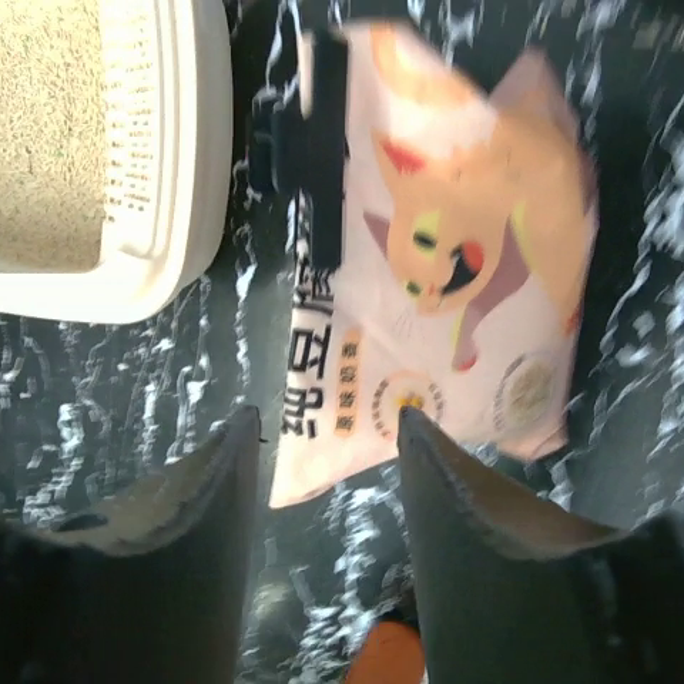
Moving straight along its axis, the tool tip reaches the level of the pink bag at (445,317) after 12 centimetres.
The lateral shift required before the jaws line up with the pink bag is 6 centimetres right.
